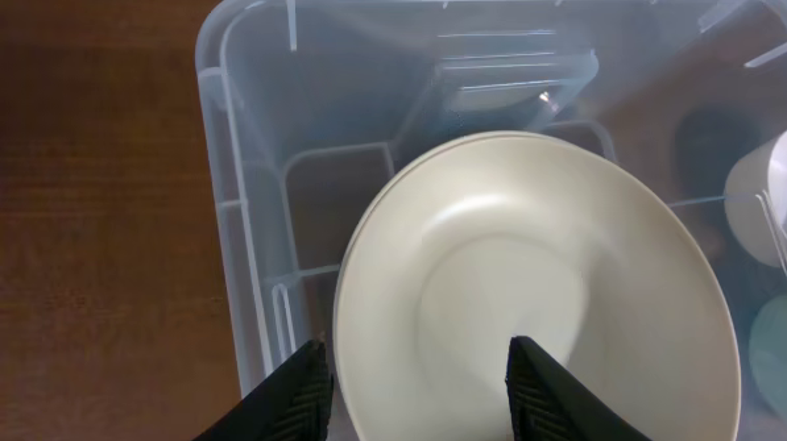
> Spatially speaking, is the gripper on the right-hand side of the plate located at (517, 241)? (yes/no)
no
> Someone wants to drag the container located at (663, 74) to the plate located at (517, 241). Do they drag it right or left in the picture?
left
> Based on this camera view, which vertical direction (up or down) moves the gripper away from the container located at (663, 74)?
down
